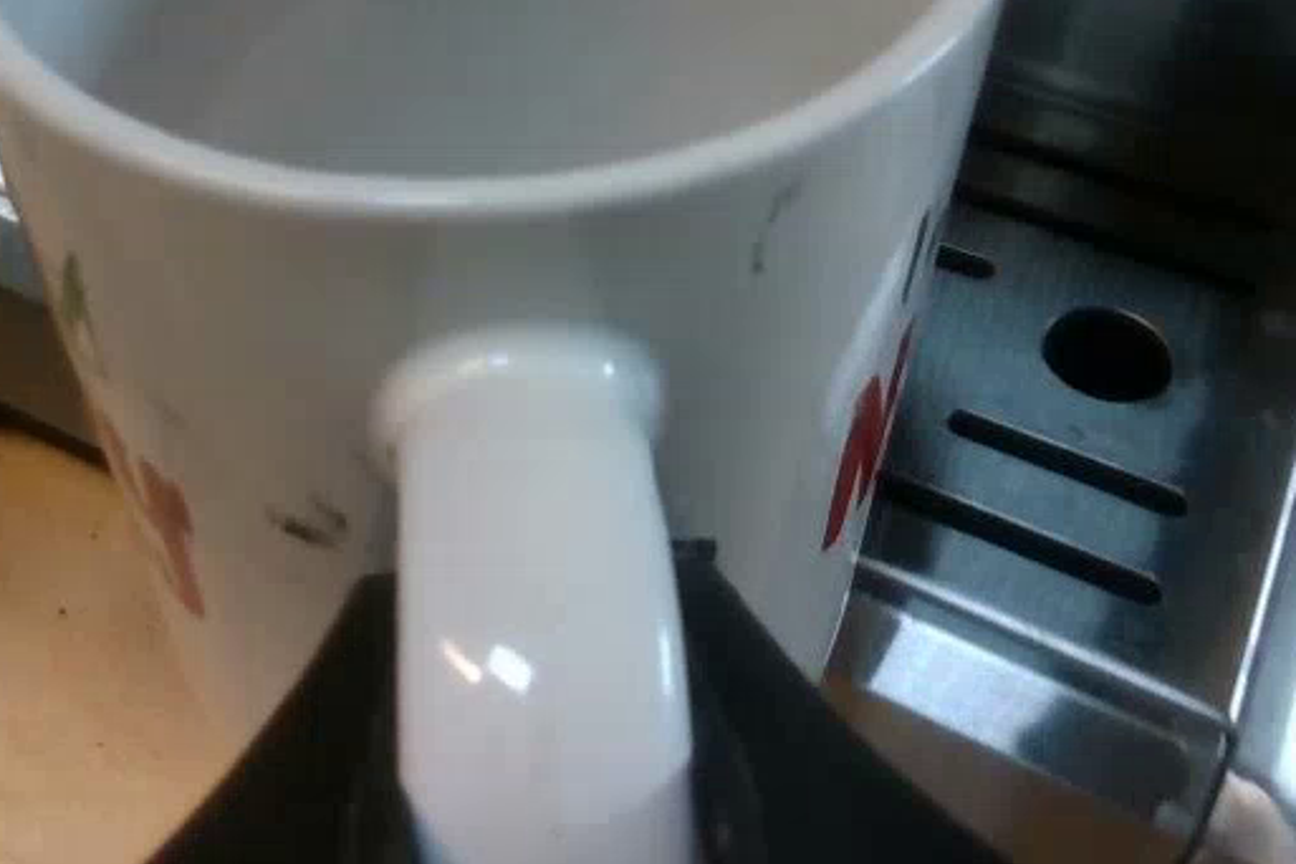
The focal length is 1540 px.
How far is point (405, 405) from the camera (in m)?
0.105
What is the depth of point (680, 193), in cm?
10.2
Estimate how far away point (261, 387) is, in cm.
11.5
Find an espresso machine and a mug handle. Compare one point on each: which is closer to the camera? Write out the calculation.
Espresso machine: at (1069, 640), depth ≈ 20.8 cm
Mug handle: at (541, 637), depth ≈ 8.7 cm
Depths: 8.7 < 20.8
Answer: mug handle
